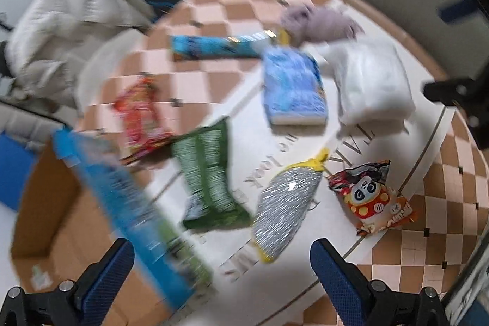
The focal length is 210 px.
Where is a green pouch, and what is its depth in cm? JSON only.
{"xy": [201, 152], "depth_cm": 22.7}
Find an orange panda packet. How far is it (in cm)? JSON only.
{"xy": [379, 208], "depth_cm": 16.0}
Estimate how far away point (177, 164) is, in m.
0.254
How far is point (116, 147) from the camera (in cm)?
28.5
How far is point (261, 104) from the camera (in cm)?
23.1
